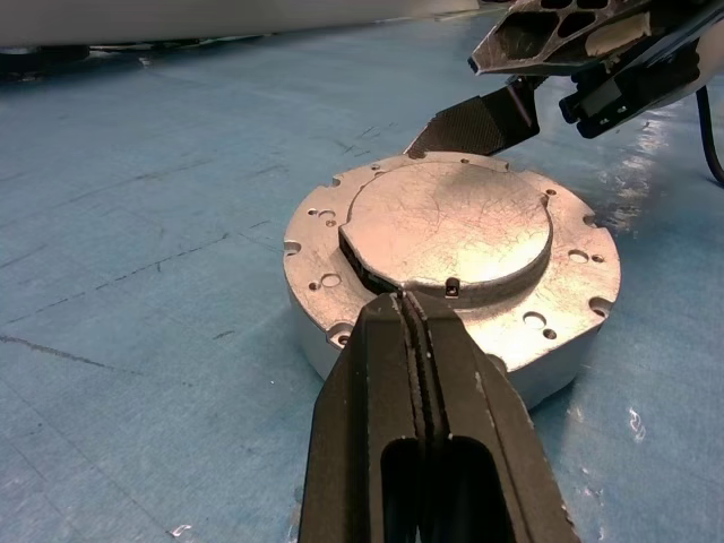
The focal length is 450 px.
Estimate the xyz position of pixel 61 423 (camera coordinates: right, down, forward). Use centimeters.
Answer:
(-8.2, 4.1, 12.0)

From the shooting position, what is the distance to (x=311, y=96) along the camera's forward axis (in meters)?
0.397

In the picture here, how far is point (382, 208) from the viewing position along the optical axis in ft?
0.433

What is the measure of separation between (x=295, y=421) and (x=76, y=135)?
11.74 inches

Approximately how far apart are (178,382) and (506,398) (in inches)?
4.01

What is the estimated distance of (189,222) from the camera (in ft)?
0.693

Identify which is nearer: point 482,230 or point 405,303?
point 405,303

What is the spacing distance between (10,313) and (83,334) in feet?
0.108

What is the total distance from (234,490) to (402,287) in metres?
0.063

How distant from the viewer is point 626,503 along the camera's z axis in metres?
0.105

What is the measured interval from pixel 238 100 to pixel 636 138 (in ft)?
1.046

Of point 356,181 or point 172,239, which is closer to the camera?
point 356,181

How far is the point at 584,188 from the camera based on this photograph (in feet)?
0.809

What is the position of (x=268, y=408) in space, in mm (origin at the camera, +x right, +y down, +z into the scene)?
(-26, 38, 125)

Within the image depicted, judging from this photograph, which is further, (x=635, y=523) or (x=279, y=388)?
(x=279, y=388)

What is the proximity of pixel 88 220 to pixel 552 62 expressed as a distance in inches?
8.22

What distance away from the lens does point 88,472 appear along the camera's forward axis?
0.356ft

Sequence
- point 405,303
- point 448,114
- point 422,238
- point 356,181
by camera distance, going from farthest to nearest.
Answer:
1. point 448,114
2. point 356,181
3. point 422,238
4. point 405,303

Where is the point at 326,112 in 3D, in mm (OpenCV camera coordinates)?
(-29, -132, 359)

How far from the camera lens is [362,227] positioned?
4.93 inches

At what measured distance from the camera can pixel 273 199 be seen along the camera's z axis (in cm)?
23.2

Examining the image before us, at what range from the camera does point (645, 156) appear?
0.285 m

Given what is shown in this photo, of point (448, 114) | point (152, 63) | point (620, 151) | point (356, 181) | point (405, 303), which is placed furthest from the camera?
point (152, 63)
